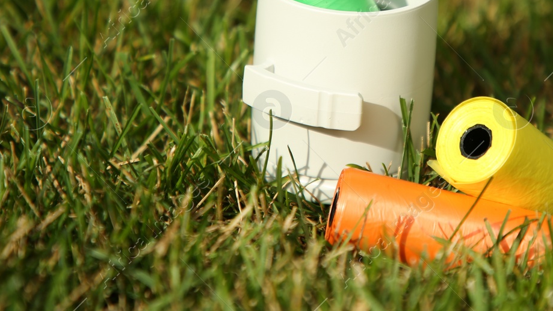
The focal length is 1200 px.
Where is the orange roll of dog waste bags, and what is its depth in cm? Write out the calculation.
Location: (429, 219)
Edge pixels: (330, 208), (548, 235)
Size in pixels = sqrt((548 - 330)^2 + (235 - 208)^2) = 220 px
Physical size ≈ 5.9 cm
Depth = focal length * physical size / size in pixels = 1200 * 5.9 / 220 = 32.2 cm
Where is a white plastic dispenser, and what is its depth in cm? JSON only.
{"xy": [349, 49], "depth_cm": 32.7}
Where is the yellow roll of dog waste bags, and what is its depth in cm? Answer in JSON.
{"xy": [512, 161], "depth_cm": 32.1}
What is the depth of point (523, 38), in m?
0.433
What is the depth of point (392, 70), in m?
0.332
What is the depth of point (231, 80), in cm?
37.9
